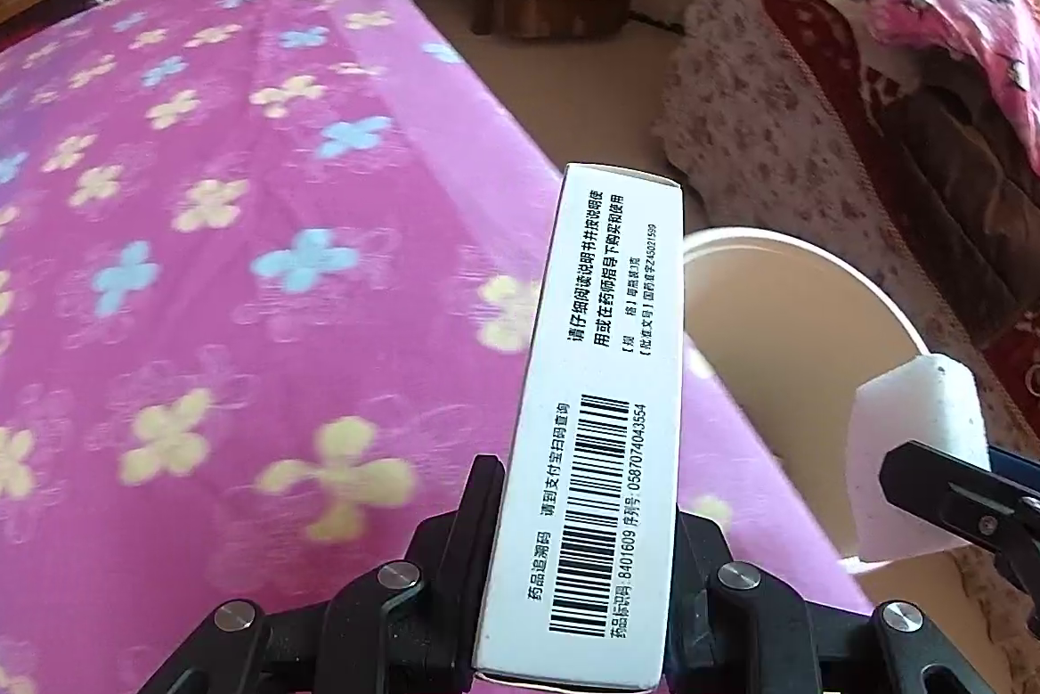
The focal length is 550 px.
From this photo, how wide is the white medicine box?
Answer:
The physical width of the white medicine box comes out to 26 mm.
Find the distance between the white medicine box and the camera.
Answer:
The white medicine box sits 86 mm from the camera.
